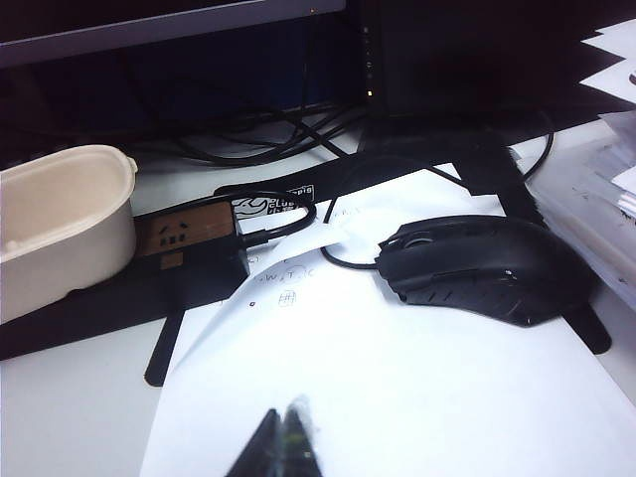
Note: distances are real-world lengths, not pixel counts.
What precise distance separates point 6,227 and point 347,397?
25.6cm

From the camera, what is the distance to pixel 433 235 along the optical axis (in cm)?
26.8

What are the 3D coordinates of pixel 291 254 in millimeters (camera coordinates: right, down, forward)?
(-22, 12, 303)

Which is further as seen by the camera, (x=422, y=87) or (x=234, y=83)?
(x=234, y=83)

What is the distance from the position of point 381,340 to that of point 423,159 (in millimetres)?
184

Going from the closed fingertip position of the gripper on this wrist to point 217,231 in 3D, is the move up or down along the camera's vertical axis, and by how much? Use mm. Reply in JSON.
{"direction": "up", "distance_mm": 41}

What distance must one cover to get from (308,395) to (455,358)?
7.9 cm

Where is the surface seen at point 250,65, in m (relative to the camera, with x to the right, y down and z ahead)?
(-0.081, -0.190, 0.502)

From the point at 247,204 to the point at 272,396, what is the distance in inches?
7.47

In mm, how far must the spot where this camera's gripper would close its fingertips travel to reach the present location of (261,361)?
162

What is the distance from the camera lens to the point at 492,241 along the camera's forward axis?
24.7 centimetres

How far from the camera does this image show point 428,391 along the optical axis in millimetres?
224

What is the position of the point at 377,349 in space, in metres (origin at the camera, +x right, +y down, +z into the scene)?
(0.029, 0.062, 0.248)

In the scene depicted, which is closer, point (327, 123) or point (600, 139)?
point (600, 139)

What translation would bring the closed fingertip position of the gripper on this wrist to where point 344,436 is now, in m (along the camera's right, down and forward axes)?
(0.019, 0.056, 0.116)

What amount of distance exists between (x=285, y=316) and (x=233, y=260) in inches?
1.90

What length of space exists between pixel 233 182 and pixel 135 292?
0.555 feet

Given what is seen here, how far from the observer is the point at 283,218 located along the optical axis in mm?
358

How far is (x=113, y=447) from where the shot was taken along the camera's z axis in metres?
0.224

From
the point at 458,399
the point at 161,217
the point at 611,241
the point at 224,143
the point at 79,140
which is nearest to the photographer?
the point at 458,399

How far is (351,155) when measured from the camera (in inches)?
15.64

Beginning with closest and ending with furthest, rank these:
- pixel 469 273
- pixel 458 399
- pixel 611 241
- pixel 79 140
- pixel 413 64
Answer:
pixel 458 399
pixel 469 273
pixel 611 241
pixel 413 64
pixel 79 140

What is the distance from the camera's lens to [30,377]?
0.267m

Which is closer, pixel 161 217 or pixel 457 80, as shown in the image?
pixel 161 217

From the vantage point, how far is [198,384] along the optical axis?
24.6 cm

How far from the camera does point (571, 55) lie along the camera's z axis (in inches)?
13.94

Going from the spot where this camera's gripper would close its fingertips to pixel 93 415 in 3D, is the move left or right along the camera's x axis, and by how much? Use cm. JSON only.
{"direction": "left", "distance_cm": 11.3}
